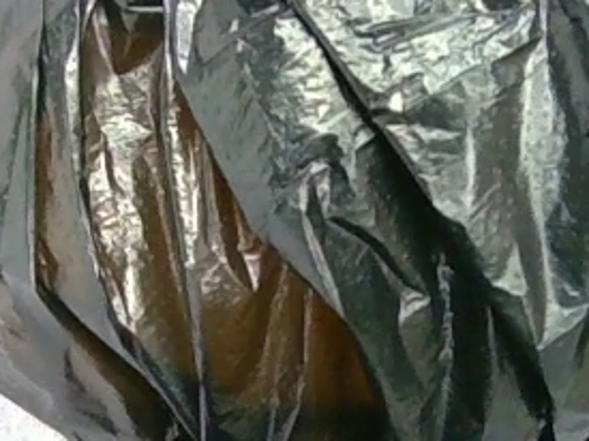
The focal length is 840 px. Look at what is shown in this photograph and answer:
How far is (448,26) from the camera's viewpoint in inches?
3.69

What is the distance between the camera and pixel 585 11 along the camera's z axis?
96 mm

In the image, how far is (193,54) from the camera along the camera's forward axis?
9.7cm

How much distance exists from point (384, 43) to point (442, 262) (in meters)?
0.026

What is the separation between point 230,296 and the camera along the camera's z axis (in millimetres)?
102

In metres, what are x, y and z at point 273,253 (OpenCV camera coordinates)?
(-0.003, 0.004, 0.102)

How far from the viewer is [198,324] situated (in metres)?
0.102

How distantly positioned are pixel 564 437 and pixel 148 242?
59 millimetres

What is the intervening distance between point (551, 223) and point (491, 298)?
0.036 feet

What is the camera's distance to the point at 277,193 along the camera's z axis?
0.310 feet

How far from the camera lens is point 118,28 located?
0.101 m

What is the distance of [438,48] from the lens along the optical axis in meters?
0.093

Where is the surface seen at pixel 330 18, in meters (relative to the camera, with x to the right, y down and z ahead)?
(0.004, -0.021, 0.092)

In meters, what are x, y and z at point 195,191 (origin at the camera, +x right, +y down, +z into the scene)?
(-0.012, -0.003, 0.101)

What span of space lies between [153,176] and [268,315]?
0.071 feet

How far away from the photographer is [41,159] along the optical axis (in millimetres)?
104
